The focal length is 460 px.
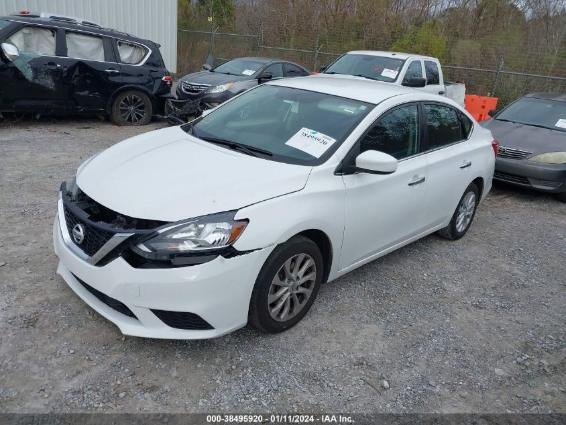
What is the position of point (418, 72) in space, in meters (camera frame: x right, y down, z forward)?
(2.79, -2.86, 9.52)

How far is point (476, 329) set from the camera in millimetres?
3642

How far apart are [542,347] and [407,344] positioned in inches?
42.3

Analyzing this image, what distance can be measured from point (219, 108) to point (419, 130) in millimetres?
1861

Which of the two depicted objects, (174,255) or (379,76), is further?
(379,76)

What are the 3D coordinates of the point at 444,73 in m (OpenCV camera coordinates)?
(5.08, -4.37, 14.60)

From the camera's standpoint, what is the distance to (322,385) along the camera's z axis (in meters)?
2.86

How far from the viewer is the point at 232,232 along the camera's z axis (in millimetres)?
2717

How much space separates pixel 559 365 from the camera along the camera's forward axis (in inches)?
130

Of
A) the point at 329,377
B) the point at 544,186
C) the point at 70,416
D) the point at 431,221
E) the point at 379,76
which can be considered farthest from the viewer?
the point at 379,76

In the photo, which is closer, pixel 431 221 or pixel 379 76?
pixel 431 221

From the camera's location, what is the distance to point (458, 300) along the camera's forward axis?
13.3 feet

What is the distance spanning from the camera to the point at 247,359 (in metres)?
3.00

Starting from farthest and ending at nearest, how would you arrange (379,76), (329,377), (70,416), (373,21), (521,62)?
(373,21)
(521,62)
(379,76)
(329,377)
(70,416)

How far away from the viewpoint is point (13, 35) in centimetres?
760

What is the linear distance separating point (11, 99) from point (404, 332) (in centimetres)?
742

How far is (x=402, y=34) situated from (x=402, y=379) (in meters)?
15.7

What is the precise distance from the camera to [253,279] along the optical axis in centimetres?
284

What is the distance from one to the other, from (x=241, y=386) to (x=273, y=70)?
9125 mm

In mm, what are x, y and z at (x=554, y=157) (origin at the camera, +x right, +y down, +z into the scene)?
(4060, -823, 6938)

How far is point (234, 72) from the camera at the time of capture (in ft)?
34.6

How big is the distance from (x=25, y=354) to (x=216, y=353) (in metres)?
1.15
